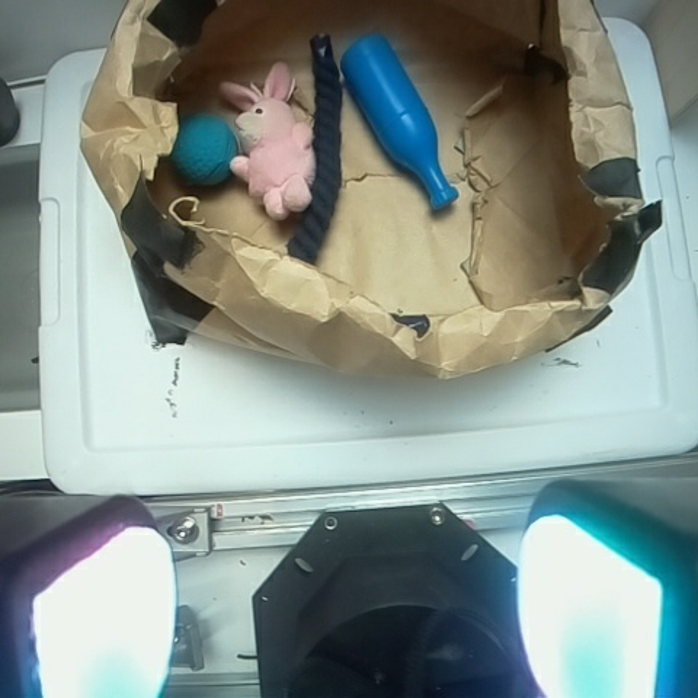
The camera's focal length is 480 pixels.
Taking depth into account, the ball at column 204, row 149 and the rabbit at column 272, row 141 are 3.9 cm apart.
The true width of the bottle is 3.4 cm.
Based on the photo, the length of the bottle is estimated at 11.3 cm.
